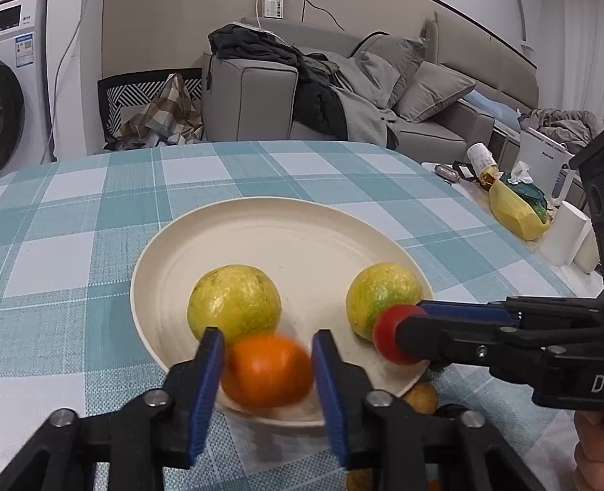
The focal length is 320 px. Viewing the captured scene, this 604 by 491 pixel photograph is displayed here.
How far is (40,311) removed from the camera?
15.8 cm

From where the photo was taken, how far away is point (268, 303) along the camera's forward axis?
15.2cm

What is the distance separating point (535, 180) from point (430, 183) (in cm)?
49.5

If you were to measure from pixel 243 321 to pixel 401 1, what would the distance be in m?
2.173

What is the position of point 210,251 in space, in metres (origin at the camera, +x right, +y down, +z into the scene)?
(-0.068, 0.004, 0.231)

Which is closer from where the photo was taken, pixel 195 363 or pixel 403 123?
pixel 195 363

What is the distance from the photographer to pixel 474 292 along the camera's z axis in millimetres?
261

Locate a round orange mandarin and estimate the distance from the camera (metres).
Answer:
[267,370], 0.122 metres

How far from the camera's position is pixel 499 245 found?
1.144 feet

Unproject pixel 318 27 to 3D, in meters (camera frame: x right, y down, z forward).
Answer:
(0.117, -1.143, 1.391)

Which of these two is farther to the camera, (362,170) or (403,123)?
(403,123)

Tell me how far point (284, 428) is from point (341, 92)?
1156 millimetres

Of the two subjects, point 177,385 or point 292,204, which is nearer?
point 177,385

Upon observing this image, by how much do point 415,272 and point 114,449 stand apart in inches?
8.54

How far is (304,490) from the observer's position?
0.116 meters

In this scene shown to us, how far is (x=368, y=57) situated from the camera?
1209 millimetres

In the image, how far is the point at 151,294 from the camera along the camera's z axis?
0.179m

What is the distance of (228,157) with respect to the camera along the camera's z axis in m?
0.406
